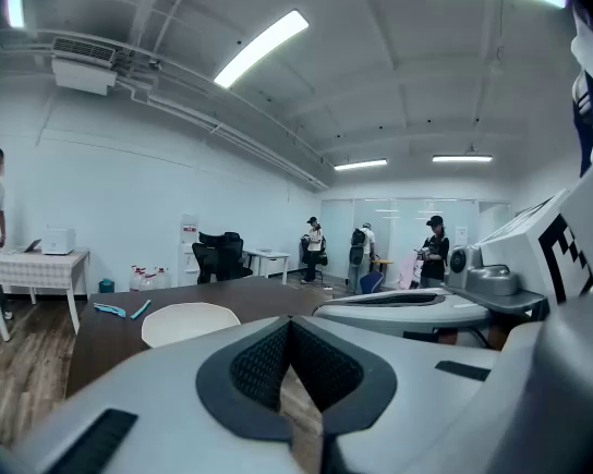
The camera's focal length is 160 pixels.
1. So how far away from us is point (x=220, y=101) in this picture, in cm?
236.1 cm
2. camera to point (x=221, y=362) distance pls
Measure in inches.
2.2 in
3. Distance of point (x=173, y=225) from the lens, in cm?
238.2 cm
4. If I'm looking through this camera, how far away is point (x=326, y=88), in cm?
252.7 cm
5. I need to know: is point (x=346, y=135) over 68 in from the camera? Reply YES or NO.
YES
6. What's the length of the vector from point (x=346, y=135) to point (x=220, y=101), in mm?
3257 mm
